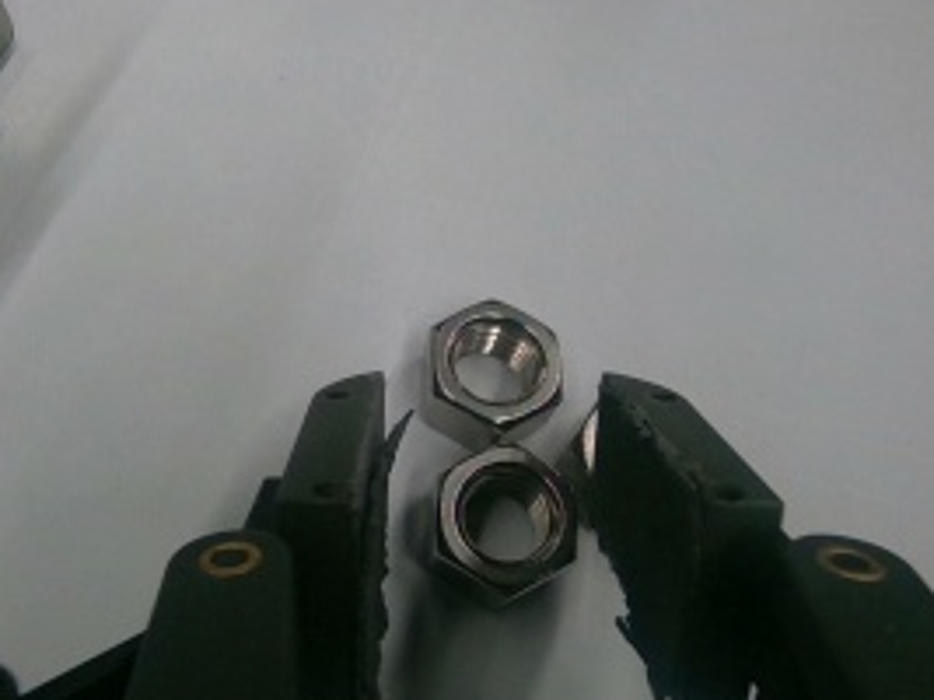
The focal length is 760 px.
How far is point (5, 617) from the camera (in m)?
0.107
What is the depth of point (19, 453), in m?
0.116
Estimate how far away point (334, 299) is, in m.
0.134
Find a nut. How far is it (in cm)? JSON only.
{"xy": [484, 414], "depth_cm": 9.9}
